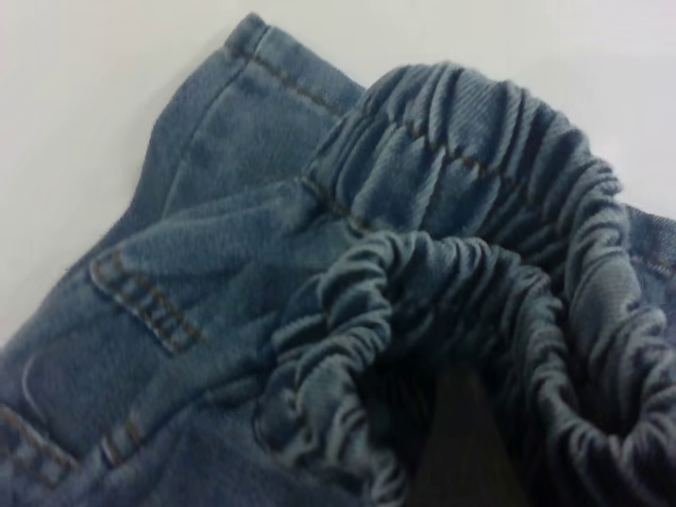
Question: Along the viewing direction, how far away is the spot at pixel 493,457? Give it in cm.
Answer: I'd say 9.0 centimeters.

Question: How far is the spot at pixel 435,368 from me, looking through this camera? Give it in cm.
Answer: 15.3 centimeters.

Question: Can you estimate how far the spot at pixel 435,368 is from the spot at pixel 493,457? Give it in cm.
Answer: ~6.4 centimeters

